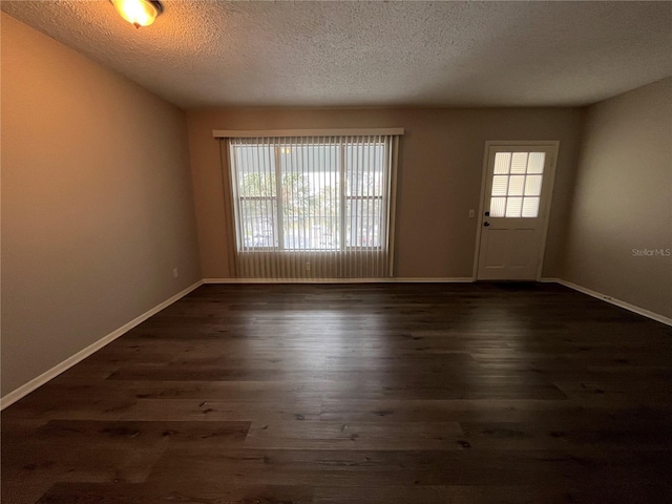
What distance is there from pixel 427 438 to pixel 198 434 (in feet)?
4.24

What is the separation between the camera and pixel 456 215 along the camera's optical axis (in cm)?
384

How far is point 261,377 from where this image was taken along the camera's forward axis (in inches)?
74.2

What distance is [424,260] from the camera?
3.98m

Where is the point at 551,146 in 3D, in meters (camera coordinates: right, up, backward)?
(3.12, 1.53, -3.62)

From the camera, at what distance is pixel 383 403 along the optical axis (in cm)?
164

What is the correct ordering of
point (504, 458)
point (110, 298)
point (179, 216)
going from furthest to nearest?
point (179, 216) → point (110, 298) → point (504, 458)

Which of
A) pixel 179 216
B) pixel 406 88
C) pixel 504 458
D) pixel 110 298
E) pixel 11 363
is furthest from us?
pixel 179 216

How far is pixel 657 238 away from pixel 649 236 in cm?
8

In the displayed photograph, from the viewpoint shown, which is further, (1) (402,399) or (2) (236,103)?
(2) (236,103)

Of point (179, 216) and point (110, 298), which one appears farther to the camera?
point (179, 216)

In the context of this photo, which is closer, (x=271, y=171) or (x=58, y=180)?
(x=58, y=180)

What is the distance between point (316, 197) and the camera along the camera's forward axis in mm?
3771

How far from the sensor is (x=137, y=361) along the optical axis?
6.83ft

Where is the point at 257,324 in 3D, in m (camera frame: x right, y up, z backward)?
(-0.84, -0.79, -2.69)

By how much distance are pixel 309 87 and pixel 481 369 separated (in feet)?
10.6

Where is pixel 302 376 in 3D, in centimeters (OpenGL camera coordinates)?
(-25, -94, -189)

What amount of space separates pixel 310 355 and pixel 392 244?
2.29m

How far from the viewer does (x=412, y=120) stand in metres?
3.57

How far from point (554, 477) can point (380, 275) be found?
9.61 ft

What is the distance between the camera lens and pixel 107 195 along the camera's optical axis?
2379mm

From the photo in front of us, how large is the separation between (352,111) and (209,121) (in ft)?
6.79

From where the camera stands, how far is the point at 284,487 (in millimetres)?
1157
